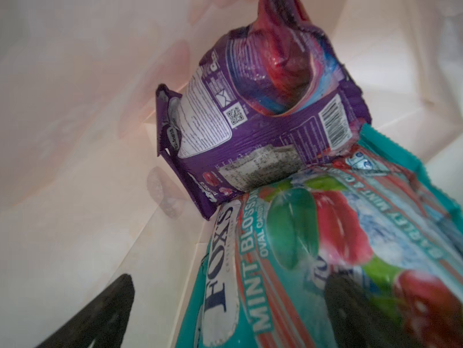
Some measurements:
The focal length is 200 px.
Which vertical way does the arm shift, in its camera's picture, to aim straight at the purple packet at (268, 120)?
(A) down (B) up
=> (B) up
Checking alignment with the purple packet at (268, 120): does the arm go left or right?
(A) right (B) left
=> (A) right
How far from the camera would you say the purple packet at (268, 120) is?
(A) 11.8 cm (B) 5.8 cm (C) 2.9 cm
=> (A) 11.8 cm
